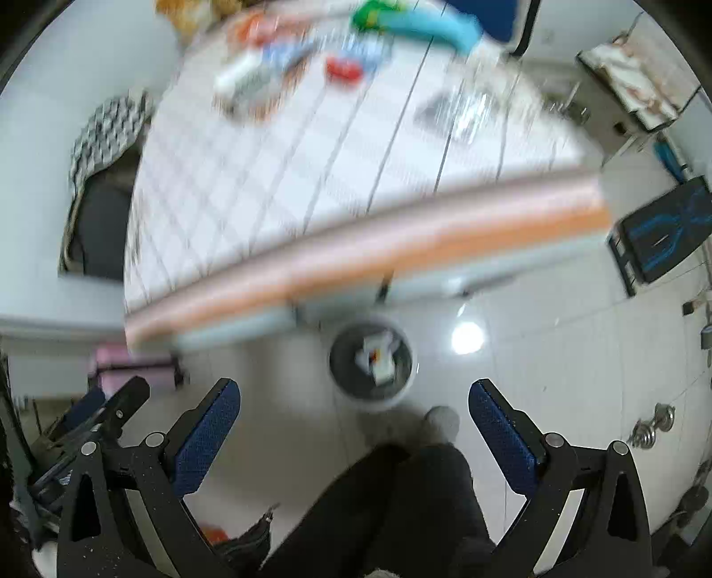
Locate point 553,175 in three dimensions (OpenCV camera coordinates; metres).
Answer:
(0.191, -0.112, 0.199)

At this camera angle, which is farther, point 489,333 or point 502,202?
point 489,333

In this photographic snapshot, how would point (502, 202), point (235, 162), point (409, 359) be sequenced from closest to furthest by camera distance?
point (502, 202)
point (235, 162)
point (409, 359)

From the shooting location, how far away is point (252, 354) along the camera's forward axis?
980mm

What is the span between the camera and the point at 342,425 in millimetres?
861

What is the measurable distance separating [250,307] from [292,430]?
831 millimetres

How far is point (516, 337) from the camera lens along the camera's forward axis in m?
0.79

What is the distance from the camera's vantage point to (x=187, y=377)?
3.456ft

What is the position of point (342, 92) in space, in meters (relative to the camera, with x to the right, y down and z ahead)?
(-0.015, -0.239, 0.270)

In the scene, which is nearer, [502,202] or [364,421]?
[502,202]

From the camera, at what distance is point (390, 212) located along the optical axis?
233 millimetres

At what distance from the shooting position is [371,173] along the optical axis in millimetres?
244

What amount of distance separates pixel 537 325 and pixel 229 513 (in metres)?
1.57

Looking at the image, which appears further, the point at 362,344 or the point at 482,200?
the point at 362,344

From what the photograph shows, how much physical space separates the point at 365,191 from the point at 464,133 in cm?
12.1

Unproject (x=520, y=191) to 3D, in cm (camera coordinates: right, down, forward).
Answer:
(15.0, -9.1, 20.7)

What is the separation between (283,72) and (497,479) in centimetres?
122.9

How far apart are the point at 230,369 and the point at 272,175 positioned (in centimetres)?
94.9

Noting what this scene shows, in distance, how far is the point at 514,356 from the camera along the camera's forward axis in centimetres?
77.6

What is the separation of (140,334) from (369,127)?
0.38 meters

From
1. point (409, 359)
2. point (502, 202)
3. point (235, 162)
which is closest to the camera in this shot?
point (502, 202)

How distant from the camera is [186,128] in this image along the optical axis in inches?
13.82

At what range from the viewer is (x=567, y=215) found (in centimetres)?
19.2
